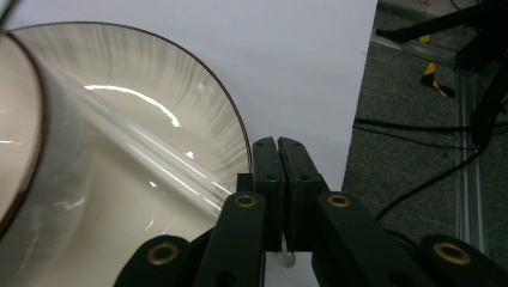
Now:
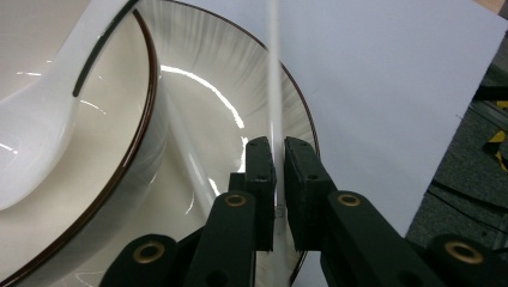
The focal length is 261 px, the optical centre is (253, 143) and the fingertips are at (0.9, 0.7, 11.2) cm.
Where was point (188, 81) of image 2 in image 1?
[109, 93]
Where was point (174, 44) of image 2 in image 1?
[83, 64]
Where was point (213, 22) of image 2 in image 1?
[112, 31]
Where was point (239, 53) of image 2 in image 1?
[147, 53]
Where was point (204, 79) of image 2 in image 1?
[123, 87]
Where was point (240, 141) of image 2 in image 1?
[174, 131]
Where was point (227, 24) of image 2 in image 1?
[125, 30]
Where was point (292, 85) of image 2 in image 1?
[202, 66]
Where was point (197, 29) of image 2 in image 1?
[99, 42]
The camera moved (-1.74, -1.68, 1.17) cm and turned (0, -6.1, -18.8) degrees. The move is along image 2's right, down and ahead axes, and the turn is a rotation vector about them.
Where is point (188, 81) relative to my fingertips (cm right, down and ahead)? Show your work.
In image 1: (109, 93)
Lens distortion: small, but the point shifts too little to triangulate reliably
Depth ≈ 14.7 cm
Right of the camera = (x - centre x) × depth / focal length = (188 - 253) × 14.7 / 261 = -3.7 cm
Down from the camera = (y - centre y) × depth / focal length = (81 - 143) × 14.7 / 261 = -3.5 cm
From the fingertips = (right, down, depth) - fingertips = (-3.7, -3.5, 14.7) - (0.9, 0.7, 11.2) = (-4.6, -4.2, 3.5) cm
Is that point where the fingertips would close? no
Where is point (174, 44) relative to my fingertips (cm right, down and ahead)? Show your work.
In image 1: (83, 64)
Lens distortion: small
With the camera's turn undone = (83, 64) rotated by (0, 6.1, 18.8) degrees = (151, 25)
Parallax in x = 151 - 174 = -23 px
Pixels from centre = 151 - 253 = -102 px
Depth = (focal length × move right - pixels from centre × move ahead) / parallax = (261 × (-1.74) - (-102) × 1.17) / (-23) = (-454.14 - (-119.34)) / (-23) = -334.8 / (-23) = 14.6 cm
Right of the camera = (x - centre x) × depth / focal length = (174 - 253) × 14.6 / 261 = -4.4 cm
Down from the camera = (y - centre y) × depth / focal length = (44 - 143) × 14.6 / 261 = -5.5 cm
From the fingertips = (right, down, depth) - fingertips = (-4.4, -5.5, 14.6) - (0.9, 0.7, 11.2) = (-5.3, -6.2, 3.4) cm
Is that point where the fingertips would close? no
